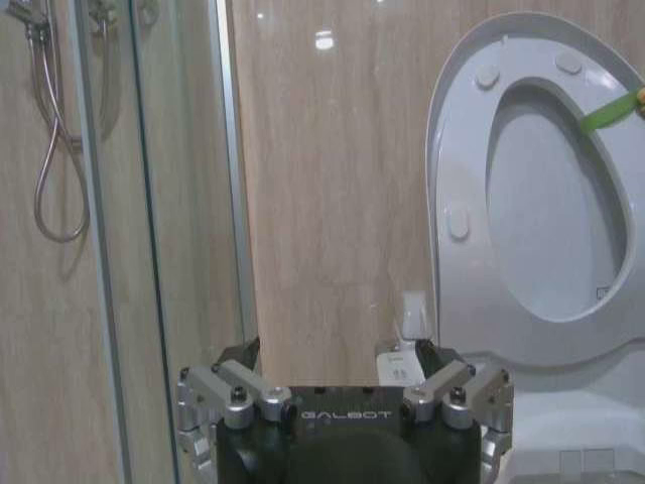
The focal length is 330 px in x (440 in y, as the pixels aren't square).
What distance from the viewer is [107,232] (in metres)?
0.379

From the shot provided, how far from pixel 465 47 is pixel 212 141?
0.565m

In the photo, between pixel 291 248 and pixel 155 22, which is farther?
pixel 291 248

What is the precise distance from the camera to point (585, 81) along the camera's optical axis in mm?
533

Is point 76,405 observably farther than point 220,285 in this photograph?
Yes

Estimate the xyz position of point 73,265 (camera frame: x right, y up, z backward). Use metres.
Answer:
(-0.706, -0.045, -0.913)

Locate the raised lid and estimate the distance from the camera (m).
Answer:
[533,193], 0.560 m

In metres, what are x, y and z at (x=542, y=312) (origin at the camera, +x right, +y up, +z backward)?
(0.364, -0.084, -0.535)

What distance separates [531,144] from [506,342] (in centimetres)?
27.6

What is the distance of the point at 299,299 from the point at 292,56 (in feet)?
1.559

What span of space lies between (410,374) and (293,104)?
1.910 feet

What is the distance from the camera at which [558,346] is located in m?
0.460

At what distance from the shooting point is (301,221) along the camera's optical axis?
848mm

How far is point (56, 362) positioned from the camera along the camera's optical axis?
91.9 cm

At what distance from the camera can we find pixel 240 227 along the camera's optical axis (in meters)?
0.848

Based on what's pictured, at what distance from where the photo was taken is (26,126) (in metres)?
0.911

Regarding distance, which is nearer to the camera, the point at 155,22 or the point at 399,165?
the point at 155,22

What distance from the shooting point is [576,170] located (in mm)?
553
